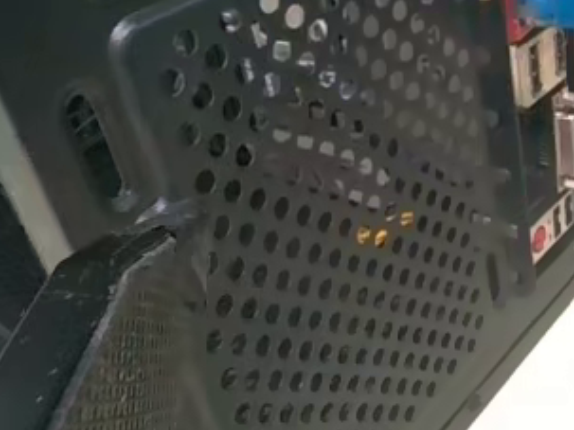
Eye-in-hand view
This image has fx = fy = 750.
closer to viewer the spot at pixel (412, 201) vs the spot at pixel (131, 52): the spot at pixel (131, 52)
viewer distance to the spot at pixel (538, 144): 238 mm
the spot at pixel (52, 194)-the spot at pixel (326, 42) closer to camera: the spot at pixel (52, 194)
